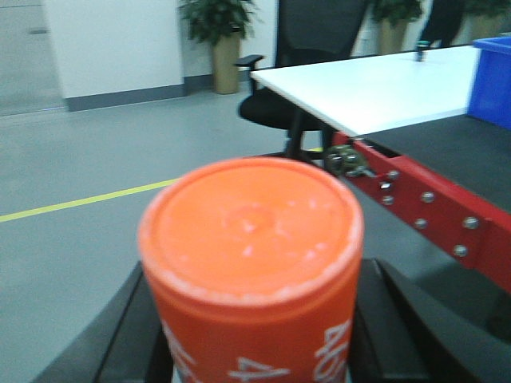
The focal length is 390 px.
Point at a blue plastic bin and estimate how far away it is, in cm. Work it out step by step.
Location: (490, 99)
Edge pixels: (489, 38), (489, 121)
Size in pixels = 121 - 38 = 83 px
Real size ~ 18.8 cm
Distance = focal length * real size / size in pixels = 390 * 18.8 / 83 = 88.3 cm
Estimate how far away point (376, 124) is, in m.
0.99
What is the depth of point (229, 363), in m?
0.07
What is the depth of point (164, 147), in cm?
272.7
